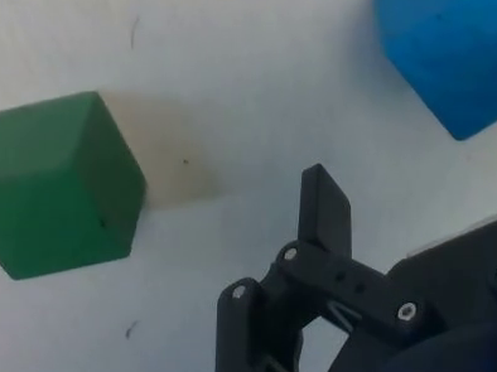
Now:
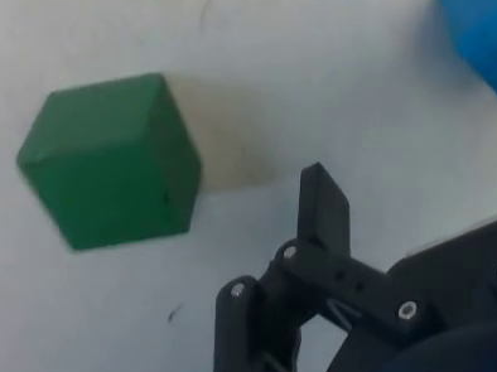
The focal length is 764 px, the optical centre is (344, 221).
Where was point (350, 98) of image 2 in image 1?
[290, 111]
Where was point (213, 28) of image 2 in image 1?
[145, 46]
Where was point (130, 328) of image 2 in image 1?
[85, 347]
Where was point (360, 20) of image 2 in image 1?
[294, 33]
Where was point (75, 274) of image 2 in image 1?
[23, 296]
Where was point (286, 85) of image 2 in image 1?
[225, 100]
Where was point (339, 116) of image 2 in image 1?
[281, 129]
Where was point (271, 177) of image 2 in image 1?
[217, 192]
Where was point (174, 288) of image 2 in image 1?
[126, 305]
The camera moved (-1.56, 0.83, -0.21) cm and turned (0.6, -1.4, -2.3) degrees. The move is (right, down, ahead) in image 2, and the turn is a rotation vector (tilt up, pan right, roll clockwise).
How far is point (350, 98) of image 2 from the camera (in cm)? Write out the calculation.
Same point in image 1: (290, 111)
Lens distortion: small
With the camera's turn undone = (290, 111) rotated by (-0.6, 1.4, 2.3) degrees = (313, 118)
Parallax in x = 313 - 350 = -37 px
Pixels from centre = 313 - 344 = -31 px
Depth = (focal length · move right - pixels from centre · move ahead) / parallax = (764 · (-1.56) - (-31) · (-0.21)) / (-37) = (-1191.84 - 6.51) / (-37) = -1198.35 / (-37) = 32.4 cm
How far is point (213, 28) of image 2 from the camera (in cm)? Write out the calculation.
Same point in image 1: (145, 46)
Lens distortion: small
With the camera's turn undone = (145, 46) rotated by (-0.6, 1.4, 2.3) degrees = (172, 48)
Parallax in x = 172 - 213 = -41 px
Pixels from centre = 172 - 344 = -172 px
Depth = (focal length · move right - pixels from centre · move ahead) / parallax = (764 · (-1.56) - (-172) · (-0.21)) / (-41) = (-1191.84 - 36.12) / (-41) = -1227.96 / (-41) = 30.0 cm
